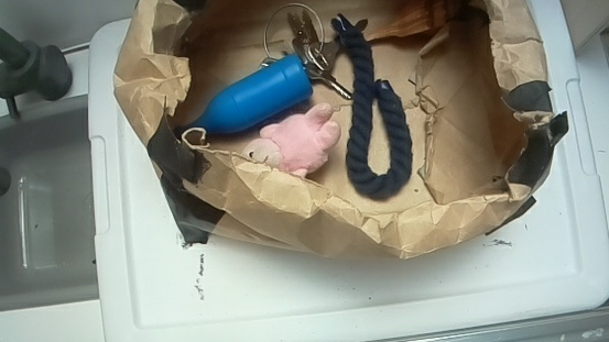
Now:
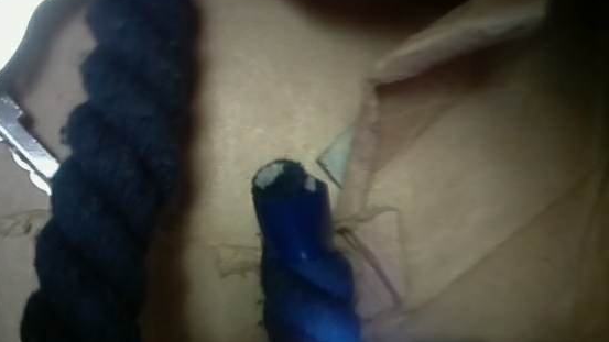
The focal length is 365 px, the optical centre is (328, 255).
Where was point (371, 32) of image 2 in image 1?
[415, 47]
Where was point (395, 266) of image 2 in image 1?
[433, 99]
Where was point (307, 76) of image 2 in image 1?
[401, 60]
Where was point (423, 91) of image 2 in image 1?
[430, 57]
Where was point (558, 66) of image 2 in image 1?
[463, 43]
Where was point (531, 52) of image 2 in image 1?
[455, 42]
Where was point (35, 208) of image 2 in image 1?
[340, 103]
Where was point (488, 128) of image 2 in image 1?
[448, 62]
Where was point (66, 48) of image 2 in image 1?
[341, 64]
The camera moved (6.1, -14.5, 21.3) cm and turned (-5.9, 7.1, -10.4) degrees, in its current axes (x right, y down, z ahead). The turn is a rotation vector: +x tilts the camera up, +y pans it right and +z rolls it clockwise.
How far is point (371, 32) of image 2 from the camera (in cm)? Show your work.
In image 1: (415, 47)
Lens distortion: too large to triangulate
Estimated depth ≈ 7.3 cm
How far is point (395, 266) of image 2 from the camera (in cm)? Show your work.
In image 1: (433, 99)
Lens distortion: small
With the camera's turn undone = (433, 99) rotated by (5.9, -7.1, 10.4) degrees = (419, 77)
Disparity in y = 77 - 266 = -189 px
Pixels from centre = 77 - 255 = -178 px
Depth = (focal length · move down - pixels from centre · move ahead) / disparity = (365 · (-14.5) - (-178) · 21.3) / (-189) = (-5292.5 - (-3791.4)) / (-189) = -1501.1 / (-189) = 7.9 cm
